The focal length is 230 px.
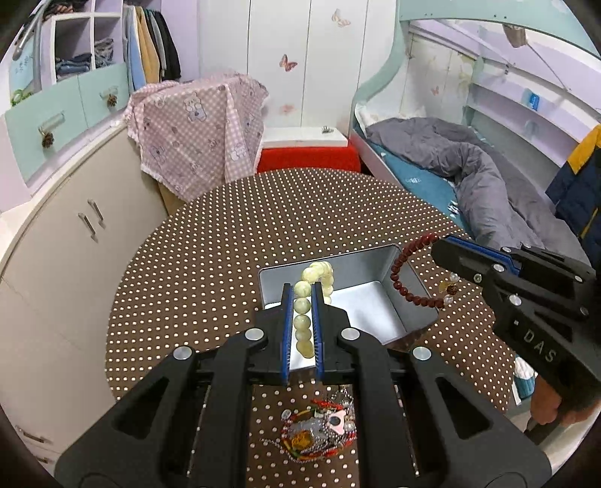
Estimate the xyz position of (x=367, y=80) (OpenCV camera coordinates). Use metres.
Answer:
(0.472, -1.092, 1.362)

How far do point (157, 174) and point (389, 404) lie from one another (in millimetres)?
1146

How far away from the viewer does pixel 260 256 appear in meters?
0.290

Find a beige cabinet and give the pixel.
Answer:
(75, 232)

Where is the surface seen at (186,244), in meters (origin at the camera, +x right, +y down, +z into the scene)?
(-0.162, 0.016, 0.298)

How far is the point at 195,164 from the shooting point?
0.915 m

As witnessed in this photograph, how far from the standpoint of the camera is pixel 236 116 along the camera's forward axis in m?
0.805

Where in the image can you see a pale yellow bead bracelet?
[304,300]

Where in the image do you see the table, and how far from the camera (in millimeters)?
(225, 243), 303 millimeters

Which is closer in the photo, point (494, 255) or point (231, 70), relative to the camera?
point (494, 255)

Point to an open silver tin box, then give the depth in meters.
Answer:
[367,304], 0.242 meters

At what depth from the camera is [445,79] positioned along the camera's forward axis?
1.324 meters

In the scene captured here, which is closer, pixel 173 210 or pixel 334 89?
pixel 173 210

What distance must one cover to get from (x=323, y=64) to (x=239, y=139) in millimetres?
955

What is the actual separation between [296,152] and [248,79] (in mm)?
539

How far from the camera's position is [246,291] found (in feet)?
0.827

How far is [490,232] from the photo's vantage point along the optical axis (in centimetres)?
58.4

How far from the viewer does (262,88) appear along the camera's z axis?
4.009 ft

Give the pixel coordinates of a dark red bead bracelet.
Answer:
(400,272)

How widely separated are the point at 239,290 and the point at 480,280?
23.2 cm

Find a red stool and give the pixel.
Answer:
[308, 158]

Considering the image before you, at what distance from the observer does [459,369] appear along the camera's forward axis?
17.8 cm

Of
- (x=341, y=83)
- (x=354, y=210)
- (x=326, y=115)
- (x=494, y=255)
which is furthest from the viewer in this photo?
(x=326, y=115)
